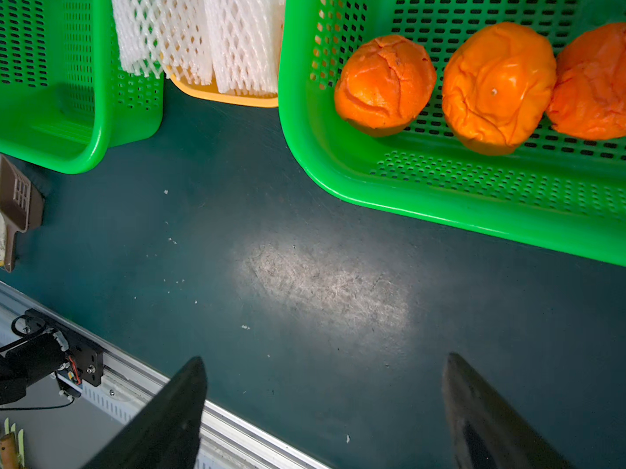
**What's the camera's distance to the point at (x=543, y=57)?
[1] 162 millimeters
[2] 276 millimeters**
1

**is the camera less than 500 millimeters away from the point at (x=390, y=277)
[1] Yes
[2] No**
1

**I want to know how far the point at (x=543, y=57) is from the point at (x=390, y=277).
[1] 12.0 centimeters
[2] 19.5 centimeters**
2

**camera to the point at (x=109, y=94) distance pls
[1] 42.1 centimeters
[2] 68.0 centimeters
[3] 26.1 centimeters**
3

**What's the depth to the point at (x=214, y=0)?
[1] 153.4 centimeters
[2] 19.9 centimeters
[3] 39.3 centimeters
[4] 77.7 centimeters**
2

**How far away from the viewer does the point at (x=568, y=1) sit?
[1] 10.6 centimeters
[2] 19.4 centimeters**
2

